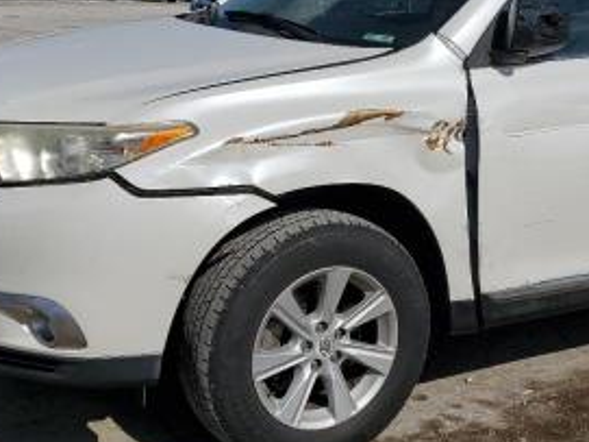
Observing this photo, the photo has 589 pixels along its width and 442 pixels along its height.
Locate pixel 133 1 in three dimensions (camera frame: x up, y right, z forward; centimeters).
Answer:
(757, -550, 4369)

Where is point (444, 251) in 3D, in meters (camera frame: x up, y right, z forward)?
(-0.10, 0.50, 4.08)

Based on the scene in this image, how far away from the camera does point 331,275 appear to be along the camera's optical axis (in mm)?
3861

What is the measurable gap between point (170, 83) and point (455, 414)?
64.7 inches

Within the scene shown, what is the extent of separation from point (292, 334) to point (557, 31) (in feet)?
4.33

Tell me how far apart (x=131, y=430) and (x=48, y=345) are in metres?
0.80

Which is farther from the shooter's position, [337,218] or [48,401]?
[48,401]

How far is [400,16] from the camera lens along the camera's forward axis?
169 inches

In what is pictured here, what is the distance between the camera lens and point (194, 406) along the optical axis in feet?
12.6

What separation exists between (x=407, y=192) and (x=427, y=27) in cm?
59

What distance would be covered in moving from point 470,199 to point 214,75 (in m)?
0.93

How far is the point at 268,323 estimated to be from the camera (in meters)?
3.86

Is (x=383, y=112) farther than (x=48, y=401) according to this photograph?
No

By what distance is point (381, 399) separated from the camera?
4066 millimetres

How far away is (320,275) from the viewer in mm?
3845

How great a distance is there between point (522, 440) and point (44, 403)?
1.72 m

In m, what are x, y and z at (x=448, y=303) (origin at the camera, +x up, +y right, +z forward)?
(-0.28, 0.52, 4.17)

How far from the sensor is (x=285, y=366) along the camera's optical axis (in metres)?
3.88

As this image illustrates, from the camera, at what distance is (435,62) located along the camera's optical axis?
4.04 m

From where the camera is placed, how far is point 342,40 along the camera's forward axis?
4.27 meters
